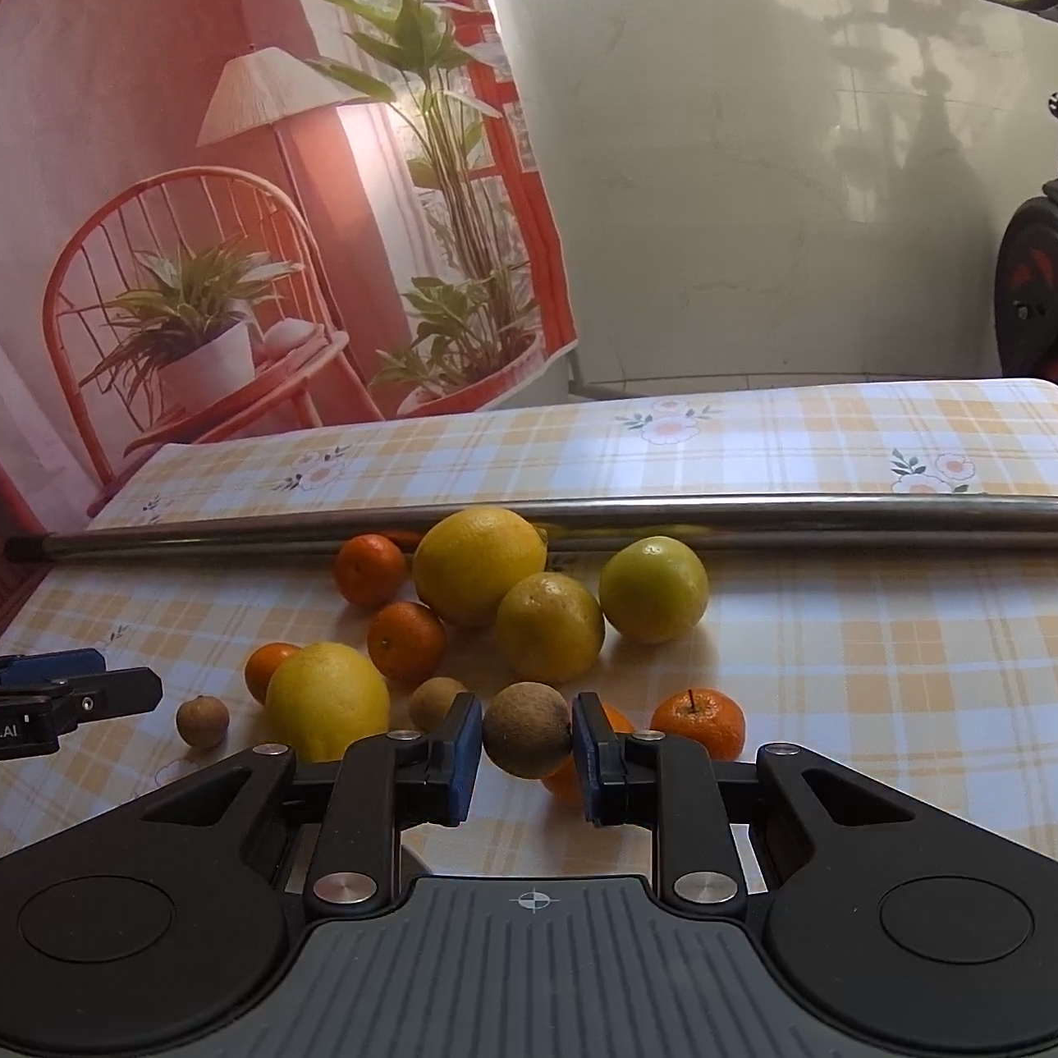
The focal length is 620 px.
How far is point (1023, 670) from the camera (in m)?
0.200
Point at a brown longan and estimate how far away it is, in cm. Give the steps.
Pixel: (526, 728)
Edges: (527, 682), (527, 779)
Span in the image = 779 − 682 = 97 px
Real span ≈ 2.2 cm
Distance from the camera = focal length × real span ÷ span in the image = 620 × 2.2 ÷ 97 = 14.1 cm
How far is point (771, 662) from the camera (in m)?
0.246
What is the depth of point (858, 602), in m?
0.254
